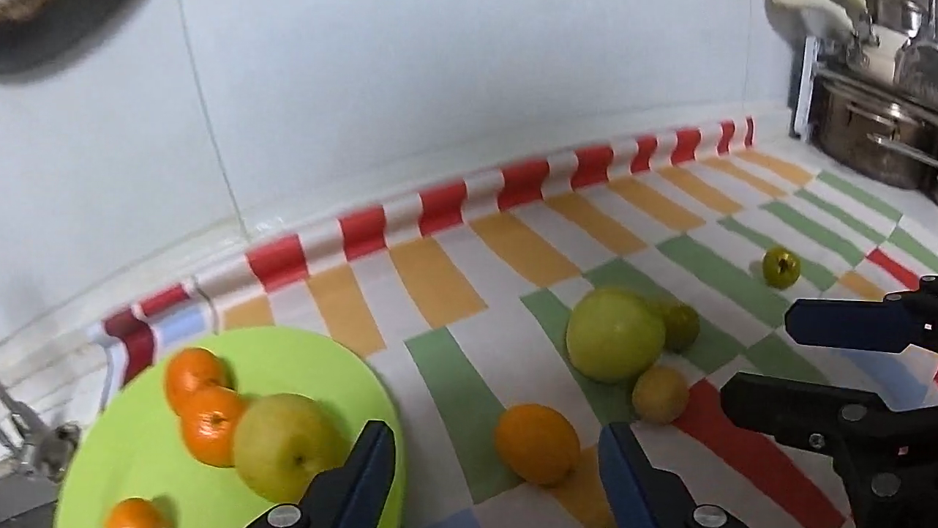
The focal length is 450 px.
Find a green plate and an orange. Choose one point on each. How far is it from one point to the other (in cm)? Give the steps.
Green plate: at (133, 453), depth ≈ 19.3 cm
Orange: at (535, 440), depth ≈ 17.7 cm
Offset in the image plane ≈ 23.4 cm
Depth offset = 19.3 − 17.7 = 1.6 cm
Distance = √(offset in the image plane² + depth offset²) = √(23.4² + 1.6²) = 23.5 cm
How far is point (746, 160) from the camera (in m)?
0.46
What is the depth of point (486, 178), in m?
0.35
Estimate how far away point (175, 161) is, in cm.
24.7
